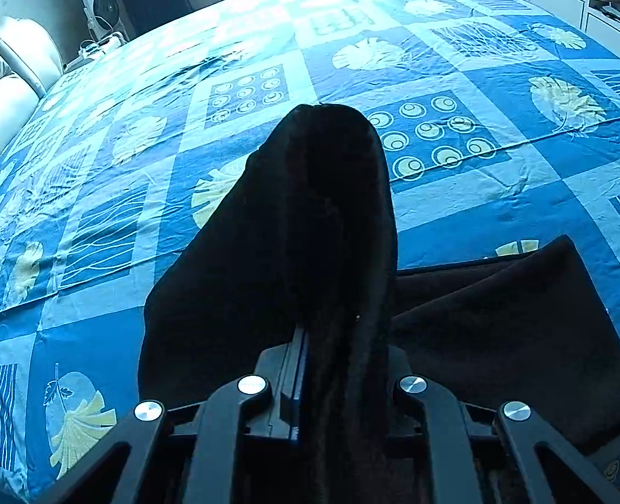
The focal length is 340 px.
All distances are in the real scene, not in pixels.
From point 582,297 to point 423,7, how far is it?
73.2 cm

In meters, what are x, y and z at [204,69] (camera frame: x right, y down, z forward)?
(-0.230, -0.380, 0.619)

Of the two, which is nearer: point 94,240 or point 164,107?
point 94,240

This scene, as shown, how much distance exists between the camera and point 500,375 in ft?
0.597

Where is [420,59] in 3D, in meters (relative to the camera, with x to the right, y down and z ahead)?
(0.169, -0.301, 0.451)

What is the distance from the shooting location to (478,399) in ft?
0.588

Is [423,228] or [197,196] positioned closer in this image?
[423,228]

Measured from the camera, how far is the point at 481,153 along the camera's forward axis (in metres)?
0.314

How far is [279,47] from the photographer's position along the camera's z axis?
0.592 meters

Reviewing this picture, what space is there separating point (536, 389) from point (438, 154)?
25.0 cm

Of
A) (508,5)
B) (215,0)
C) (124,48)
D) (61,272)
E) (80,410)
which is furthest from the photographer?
(215,0)

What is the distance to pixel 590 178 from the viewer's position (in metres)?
0.261

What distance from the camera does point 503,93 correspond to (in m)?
0.364

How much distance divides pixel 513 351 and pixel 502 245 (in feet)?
0.340

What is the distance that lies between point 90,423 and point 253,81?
54.6 cm

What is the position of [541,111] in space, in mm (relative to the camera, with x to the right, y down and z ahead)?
(292, -177, 331)

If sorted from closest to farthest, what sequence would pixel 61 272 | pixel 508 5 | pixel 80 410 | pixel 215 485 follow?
pixel 215 485
pixel 80 410
pixel 61 272
pixel 508 5

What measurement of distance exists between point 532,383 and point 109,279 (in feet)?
1.356

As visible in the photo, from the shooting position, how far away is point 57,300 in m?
0.350

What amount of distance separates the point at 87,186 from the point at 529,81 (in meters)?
0.722

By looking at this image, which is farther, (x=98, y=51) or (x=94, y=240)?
(x=98, y=51)

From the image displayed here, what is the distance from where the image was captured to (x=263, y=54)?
587 millimetres

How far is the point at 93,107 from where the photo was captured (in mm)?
724
